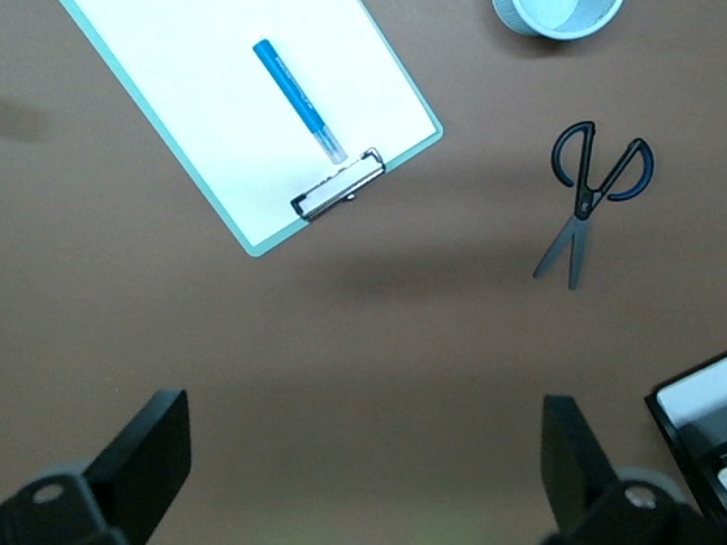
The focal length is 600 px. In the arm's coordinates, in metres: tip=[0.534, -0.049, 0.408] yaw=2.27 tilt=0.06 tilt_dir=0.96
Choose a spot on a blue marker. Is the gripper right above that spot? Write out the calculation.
Blue marker: pixel (267, 53)
Where the gripper would land: (387, 178)
Offset right in the image ≈ -0.105 m
Offset up in the image ≈ 0.116 m
Image right, in the arm's axes = (cos(yaw), sin(yaw)) = (cos(2.27), sin(2.27)) = (-0.644, 0.765)
Image up, in the arm's axes = (-sin(yaw), cos(yaw)) = (-0.765, -0.644)
Move = offset right · image right + offset up · image up = -0.105 · (-0.644, 0.765) + 0.116 · (-0.765, -0.644) = (-0.021, -0.155) m
Target = tip + move = (0.534, -0.049) + (-0.021, -0.155) = (0.513, -0.204) m
Length of the move = √((-0.021)² + (-0.155)²) = 0.156 m
Lined up (within 0.02 m)? 0.156 ≥ 0.02, so no
